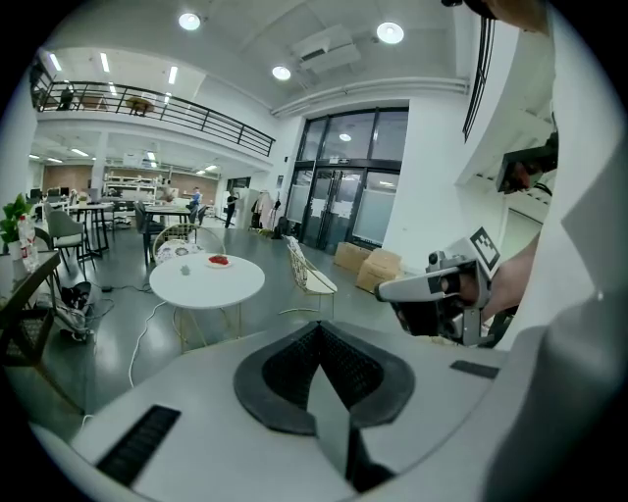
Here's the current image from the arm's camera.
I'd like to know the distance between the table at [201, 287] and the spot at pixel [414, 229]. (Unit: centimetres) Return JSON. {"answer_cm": 336}
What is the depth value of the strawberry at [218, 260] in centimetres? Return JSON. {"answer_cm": 67}
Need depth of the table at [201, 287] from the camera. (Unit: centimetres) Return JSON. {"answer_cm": 46}
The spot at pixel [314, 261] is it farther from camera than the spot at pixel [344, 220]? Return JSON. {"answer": false}
